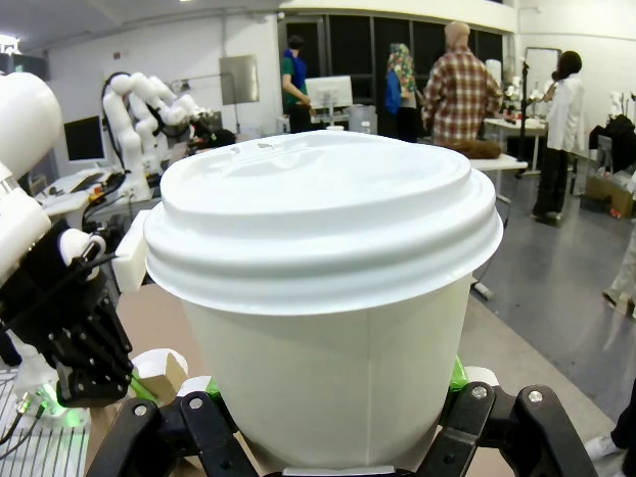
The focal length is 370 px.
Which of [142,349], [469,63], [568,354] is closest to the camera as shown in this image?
[142,349]

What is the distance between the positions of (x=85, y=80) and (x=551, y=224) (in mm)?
6979

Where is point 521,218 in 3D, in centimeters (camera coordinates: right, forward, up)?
(211.1, 346.1, 21.9)

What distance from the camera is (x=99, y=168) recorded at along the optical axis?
2.72m

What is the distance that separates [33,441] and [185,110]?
1.87 meters

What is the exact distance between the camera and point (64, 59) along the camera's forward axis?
4.72 metres

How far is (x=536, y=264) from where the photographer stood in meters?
2.61

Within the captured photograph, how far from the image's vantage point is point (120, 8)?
3861 mm

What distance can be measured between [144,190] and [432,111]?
6.337 feet

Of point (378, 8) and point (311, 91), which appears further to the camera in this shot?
point (378, 8)

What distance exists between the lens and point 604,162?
3.42 metres

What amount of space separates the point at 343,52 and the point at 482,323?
5.54 m

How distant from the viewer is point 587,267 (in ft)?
8.18

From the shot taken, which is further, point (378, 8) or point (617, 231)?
point (378, 8)

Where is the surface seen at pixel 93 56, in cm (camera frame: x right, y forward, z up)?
(-374.9, 490.2, 307.0)

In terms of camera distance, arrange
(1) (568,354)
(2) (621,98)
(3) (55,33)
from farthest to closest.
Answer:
(3) (55,33), (2) (621,98), (1) (568,354)

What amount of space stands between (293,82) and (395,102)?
125.4 centimetres

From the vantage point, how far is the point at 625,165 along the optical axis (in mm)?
3177

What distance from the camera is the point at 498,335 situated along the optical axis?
1.88 m

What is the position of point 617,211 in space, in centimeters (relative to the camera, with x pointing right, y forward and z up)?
(353.8, 337.8, 33.4)

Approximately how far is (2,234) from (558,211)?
13.471 feet

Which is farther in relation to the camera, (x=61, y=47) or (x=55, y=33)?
(x=61, y=47)

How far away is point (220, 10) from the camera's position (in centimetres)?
524.5
